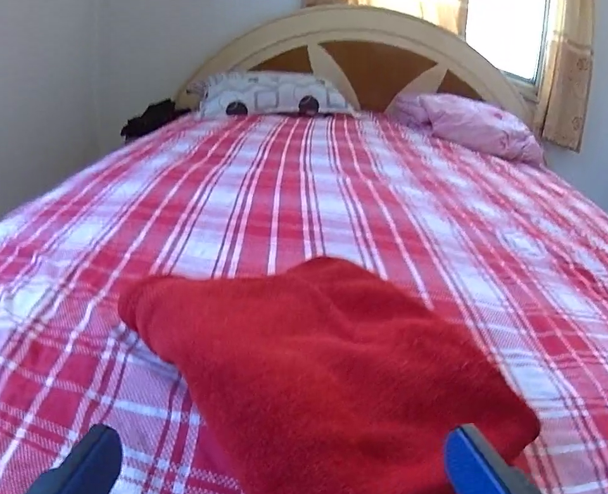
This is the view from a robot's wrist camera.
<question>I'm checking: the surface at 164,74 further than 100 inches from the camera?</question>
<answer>No.</answer>
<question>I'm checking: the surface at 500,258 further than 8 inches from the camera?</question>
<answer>Yes.</answer>
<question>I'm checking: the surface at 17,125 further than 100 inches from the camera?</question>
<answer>No.</answer>
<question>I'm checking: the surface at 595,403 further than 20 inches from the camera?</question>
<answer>No.</answer>
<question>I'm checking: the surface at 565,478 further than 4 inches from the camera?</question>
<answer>Yes.</answer>
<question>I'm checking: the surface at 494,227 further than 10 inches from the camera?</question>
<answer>Yes.</answer>
